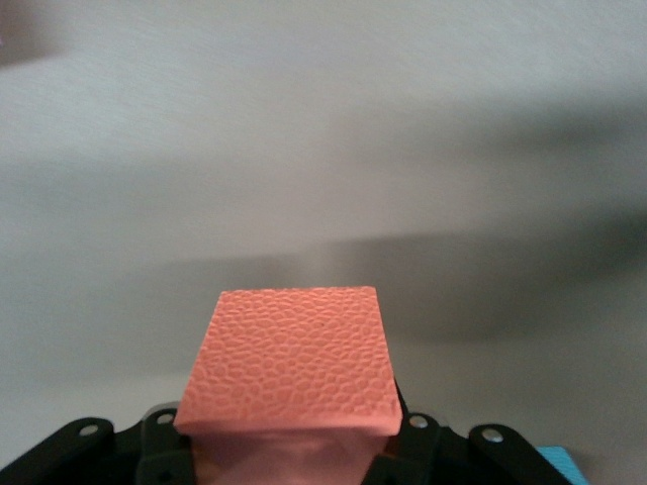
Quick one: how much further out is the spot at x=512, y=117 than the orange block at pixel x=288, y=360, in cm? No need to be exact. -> 9 cm
